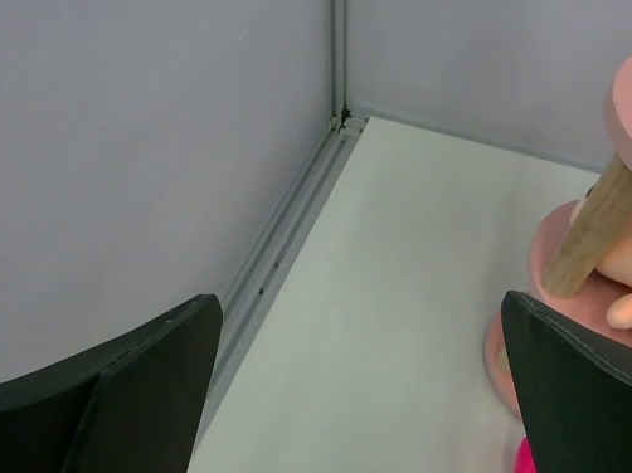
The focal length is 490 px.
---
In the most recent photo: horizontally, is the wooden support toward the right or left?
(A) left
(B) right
(B)
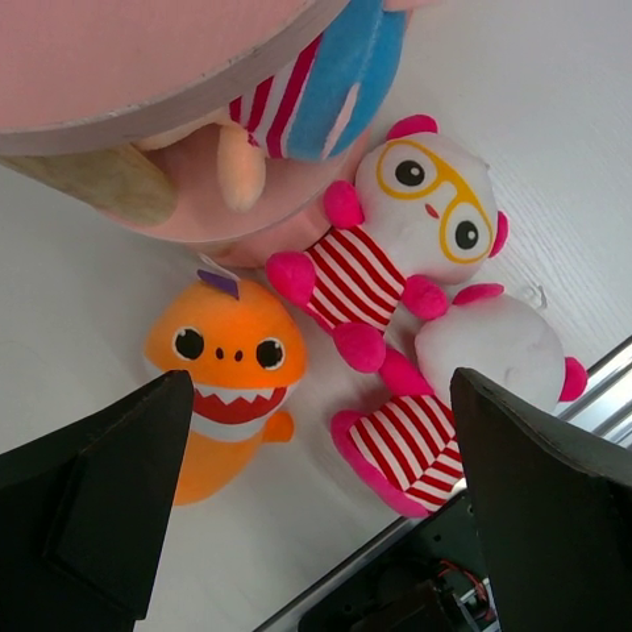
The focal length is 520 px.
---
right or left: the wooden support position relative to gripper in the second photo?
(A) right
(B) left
(B)
